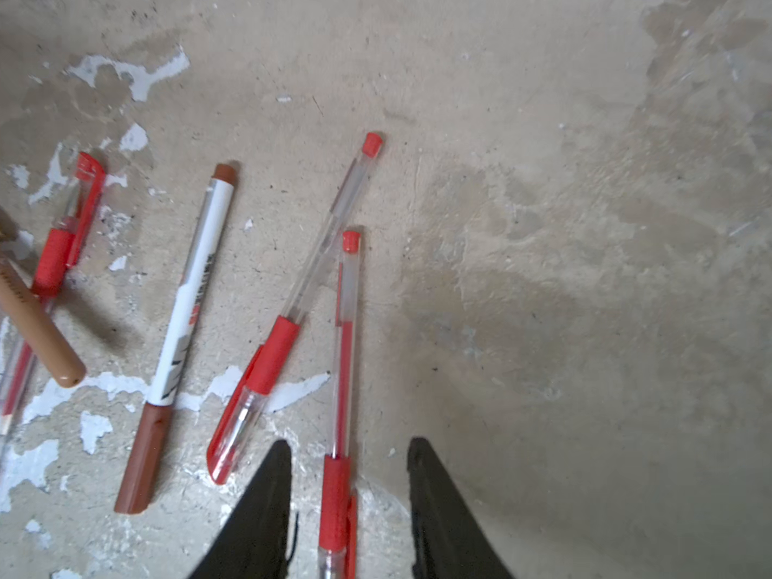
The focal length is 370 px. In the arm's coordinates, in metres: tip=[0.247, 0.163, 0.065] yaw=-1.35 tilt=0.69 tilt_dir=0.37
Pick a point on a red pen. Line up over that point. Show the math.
Red pen: pixel (248, 401)
Where the gripper would land: (363, 419)
Offset right in the picture ≈ -0.046 m
Offset up in the picture ≈ 0.007 m
Picture right, in the arm's axes = (cos(yaw), sin(yaw)) = (cos(-1.35), sin(-1.35)) = (0.219, -0.976)
Picture up, in the arm's axes = (-sin(yaw), cos(yaw)) = (0.976, 0.219)
Move = offset right × picture right + offset up × picture up = -0.046 × (0.219, -0.976) + 0.007 × (0.976, 0.219) = (-0.003, 0.046) m
Goal = tip + move = (0.247, 0.163) + (-0.003, 0.046) = (0.244, 0.209) m
Distance to move = √((-0.003)² + 0.046²) = 0.046 m
Already lined up (within 0.02 m)? 0.046 ≥ 0.02, so no
